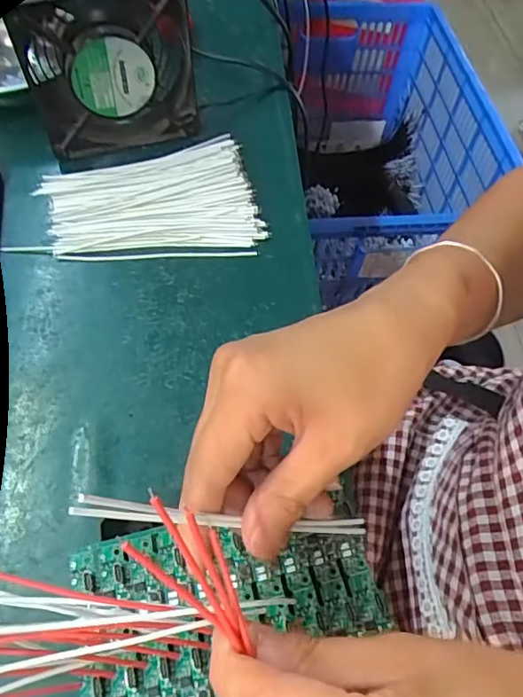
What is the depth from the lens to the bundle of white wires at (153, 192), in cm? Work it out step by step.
Edge pixels: (51, 235), (253, 188)
True size across the line of sight ~ 15.9 cm
Apparent size = sqrt((253 - 51)**2 + (235 - 188)**2) = 207 px
Focal length ~ 540 px
Depth = focal length * true size / apparent size = 540 * 15.9 / 207 = 41.5 cm
